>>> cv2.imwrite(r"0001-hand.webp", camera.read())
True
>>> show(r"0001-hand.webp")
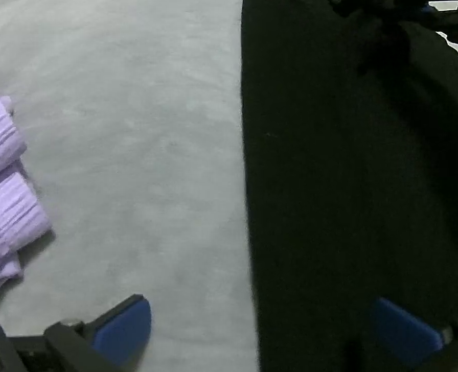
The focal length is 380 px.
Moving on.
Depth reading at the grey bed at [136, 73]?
235 millimetres.
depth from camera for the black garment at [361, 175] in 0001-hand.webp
235 millimetres.
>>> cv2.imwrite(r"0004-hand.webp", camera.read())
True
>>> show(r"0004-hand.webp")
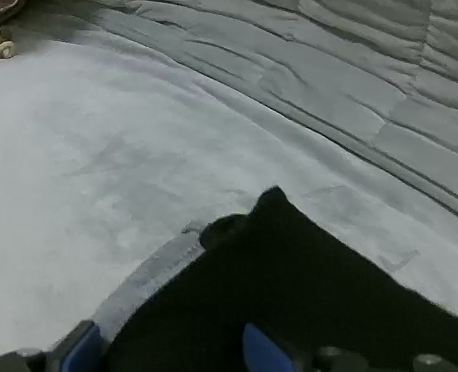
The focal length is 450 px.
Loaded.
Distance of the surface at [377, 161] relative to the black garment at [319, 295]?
264 millimetres.
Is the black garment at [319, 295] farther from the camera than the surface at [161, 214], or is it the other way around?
The surface at [161, 214].
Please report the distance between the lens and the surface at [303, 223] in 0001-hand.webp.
204 millimetres.
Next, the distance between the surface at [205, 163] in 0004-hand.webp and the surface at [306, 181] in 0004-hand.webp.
87 millimetres.
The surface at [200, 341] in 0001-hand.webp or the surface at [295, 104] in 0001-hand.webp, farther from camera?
The surface at [295, 104] in 0001-hand.webp.
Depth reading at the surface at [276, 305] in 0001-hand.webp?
176 millimetres.
